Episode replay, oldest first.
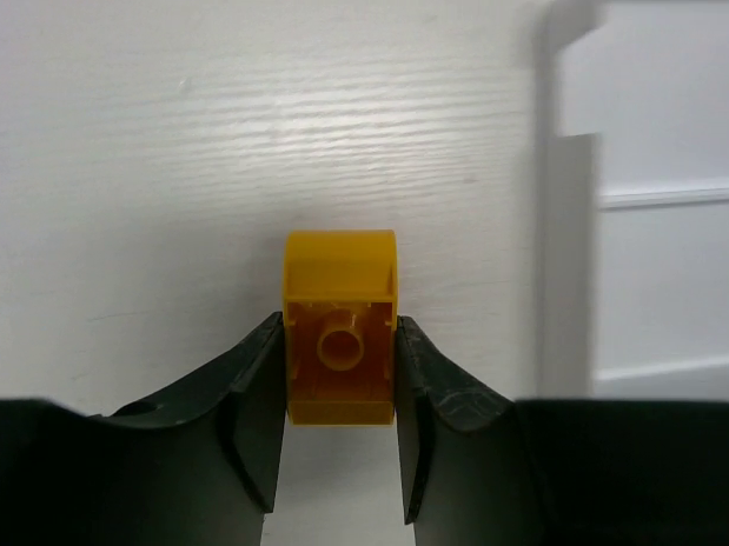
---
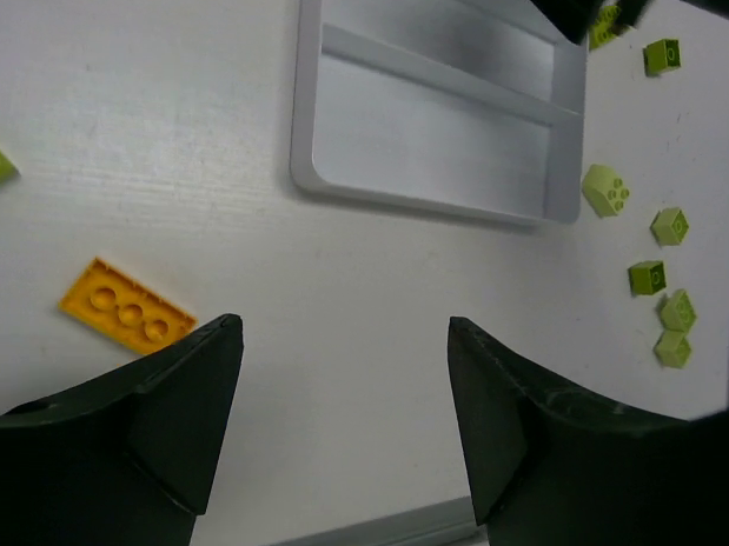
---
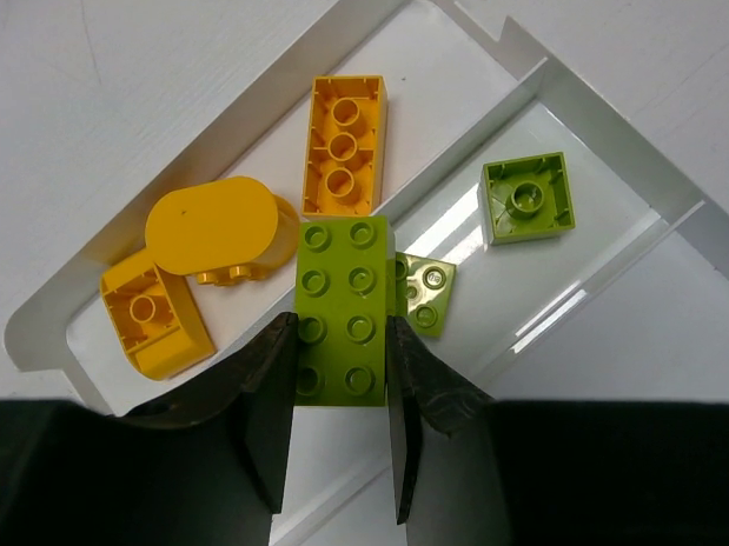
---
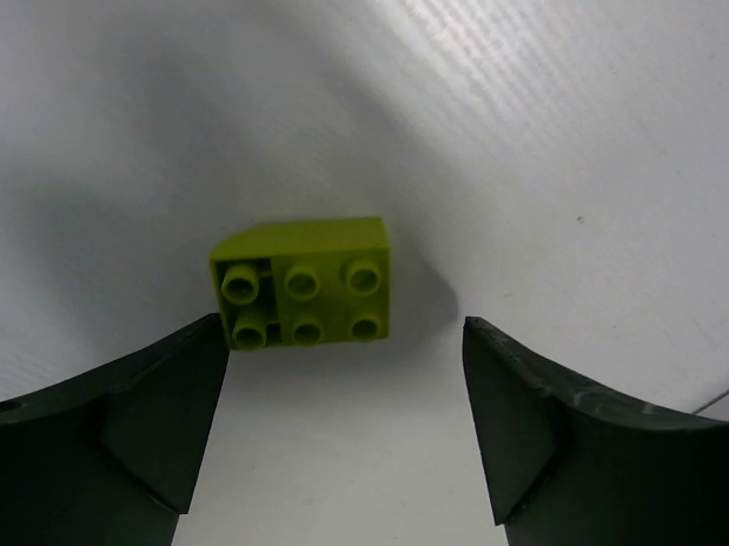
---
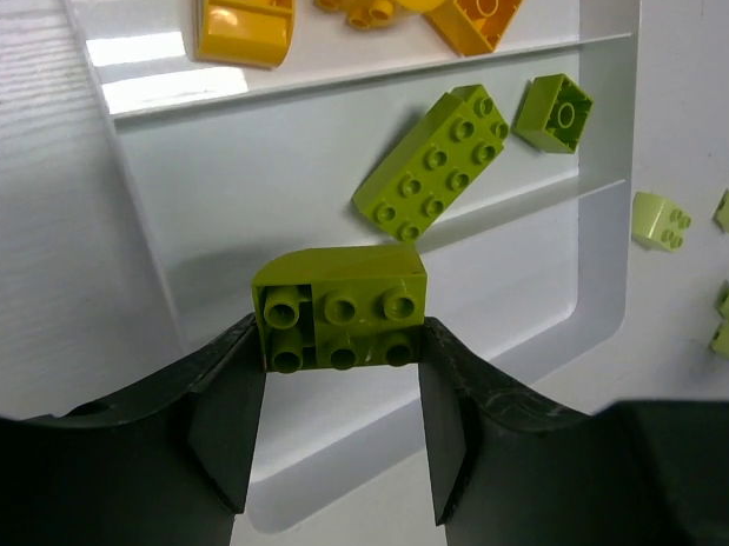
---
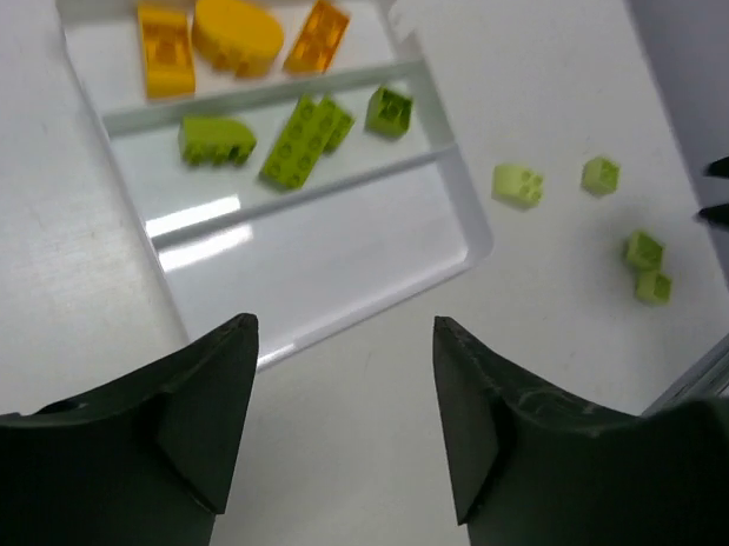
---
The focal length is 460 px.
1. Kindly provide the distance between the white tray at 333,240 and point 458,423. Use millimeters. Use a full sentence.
The 3D distance between the white tray at 333,240 and point 458,423 comes to 273 mm.
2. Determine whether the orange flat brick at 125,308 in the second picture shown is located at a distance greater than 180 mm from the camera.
yes
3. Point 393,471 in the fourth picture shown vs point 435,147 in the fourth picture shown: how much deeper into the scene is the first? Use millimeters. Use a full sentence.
The difference in camera distance, point 393,471 in the fourth picture shown minus point 435,147 in the fourth picture shown, is 71 mm.
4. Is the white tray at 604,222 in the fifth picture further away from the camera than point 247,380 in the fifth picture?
yes
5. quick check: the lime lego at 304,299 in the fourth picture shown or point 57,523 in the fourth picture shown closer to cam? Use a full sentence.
Out of the lime lego at 304,299 in the fourth picture shown and point 57,523 in the fourth picture shown, closest to the camera is point 57,523 in the fourth picture shown.
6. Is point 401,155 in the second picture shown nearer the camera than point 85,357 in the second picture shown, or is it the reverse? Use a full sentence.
In the comparison between point 401,155 in the second picture shown and point 85,357 in the second picture shown, the closer to the camera is point 85,357 in the second picture shown.
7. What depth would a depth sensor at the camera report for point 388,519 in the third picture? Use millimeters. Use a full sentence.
The camera is separated from point 388,519 in the third picture by 207 mm.
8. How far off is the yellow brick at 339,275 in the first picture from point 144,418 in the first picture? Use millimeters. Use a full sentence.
A string stretched from point 144,418 in the first picture to the yellow brick at 339,275 in the first picture would measure 71 mm.
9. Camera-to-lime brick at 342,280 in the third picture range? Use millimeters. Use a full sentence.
The lime brick at 342,280 in the third picture lies at roughly 153 mm from the camera.
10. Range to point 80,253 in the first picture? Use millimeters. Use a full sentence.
The camera sees point 80,253 in the first picture at a depth of 162 mm.
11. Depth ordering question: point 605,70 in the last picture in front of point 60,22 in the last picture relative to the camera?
no
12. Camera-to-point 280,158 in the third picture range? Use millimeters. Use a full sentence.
The camera is separated from point 280,158 in the third picture by 231 mm.
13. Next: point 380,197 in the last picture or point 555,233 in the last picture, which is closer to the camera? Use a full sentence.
Out of point 380,197 in the last picture and point 555,233 in the last picture, closest to the camera is point 380,197 in the last picture.
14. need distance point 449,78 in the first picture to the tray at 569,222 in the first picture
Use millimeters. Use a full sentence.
Measured in 3D, the distance from point 449,78 in the first picture to the tray at 569,222 in the first picture is 72 mm.
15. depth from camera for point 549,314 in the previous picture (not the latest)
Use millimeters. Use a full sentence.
In camera coordinates, point 549,314 in the previous picture (not the latest) has a depth of 322 mm.
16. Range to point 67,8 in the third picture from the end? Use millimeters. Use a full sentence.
Point 67,8 in the third picture from the end is at a depth of 104 mm.
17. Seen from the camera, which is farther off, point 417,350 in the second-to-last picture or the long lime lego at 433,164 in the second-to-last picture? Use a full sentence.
Ranking point 417,350 in the second-to-last picture and the long lime lego at 433,164 in the second-to-last picture by depth, the farther comes out as the long lime lego at 433,164 in the second-to-last picture.
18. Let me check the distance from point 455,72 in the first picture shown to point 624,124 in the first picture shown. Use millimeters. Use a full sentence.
The distance separating point 455,72 in the first picture shown and point 624,124 in the first picture shown is roughly 69 mm.
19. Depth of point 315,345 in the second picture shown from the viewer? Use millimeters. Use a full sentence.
Relative to the camera, point 315,345 in the second picture shown sits at a depth of 325 mm.
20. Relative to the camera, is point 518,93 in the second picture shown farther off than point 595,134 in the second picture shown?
no
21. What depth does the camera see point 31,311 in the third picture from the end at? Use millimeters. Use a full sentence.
Seen from the camera, point 31,311 in the third picture from the end lies at a depth of 143 mm.
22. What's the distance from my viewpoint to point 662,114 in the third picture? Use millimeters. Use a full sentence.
Looking through the camera, point 662,114 in the third picture is about 204 mm away.
